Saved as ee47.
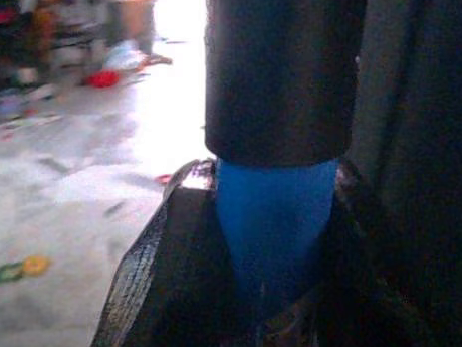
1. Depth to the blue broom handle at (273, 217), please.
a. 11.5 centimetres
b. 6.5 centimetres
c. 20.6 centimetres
b. 6.5 centimetres
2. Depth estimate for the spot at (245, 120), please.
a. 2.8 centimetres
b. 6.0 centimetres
b. 6.0 centimetres
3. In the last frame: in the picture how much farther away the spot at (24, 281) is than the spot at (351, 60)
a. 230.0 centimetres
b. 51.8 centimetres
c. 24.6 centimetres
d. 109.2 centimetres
d. 109.2 centimetres
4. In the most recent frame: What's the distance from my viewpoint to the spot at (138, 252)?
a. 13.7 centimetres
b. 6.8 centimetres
b. 6.8 centimetres
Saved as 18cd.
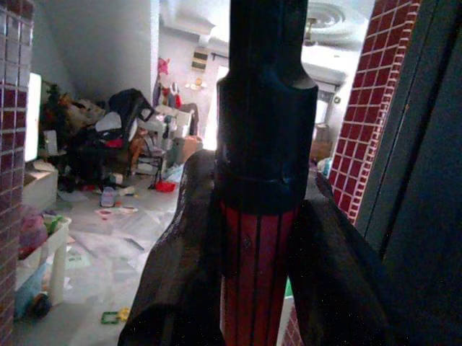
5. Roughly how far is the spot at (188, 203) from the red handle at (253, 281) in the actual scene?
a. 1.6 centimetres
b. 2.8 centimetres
b. 2.8 centimetres
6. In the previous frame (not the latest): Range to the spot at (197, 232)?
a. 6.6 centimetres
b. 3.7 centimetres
a. 6.6 centimetres
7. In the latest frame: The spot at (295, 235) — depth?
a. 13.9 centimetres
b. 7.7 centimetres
b. 7.7 centimetres
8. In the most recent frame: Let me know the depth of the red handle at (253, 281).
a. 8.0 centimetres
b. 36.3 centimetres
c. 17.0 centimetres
a. 8.0 centimetres
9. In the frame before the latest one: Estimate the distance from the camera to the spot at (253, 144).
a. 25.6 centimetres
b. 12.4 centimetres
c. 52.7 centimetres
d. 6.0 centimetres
d. 6.0 centimetres
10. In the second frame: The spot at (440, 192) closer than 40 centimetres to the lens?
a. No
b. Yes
a. No
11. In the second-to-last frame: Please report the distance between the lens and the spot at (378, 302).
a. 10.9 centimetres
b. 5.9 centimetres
b. 5.9 centimetres
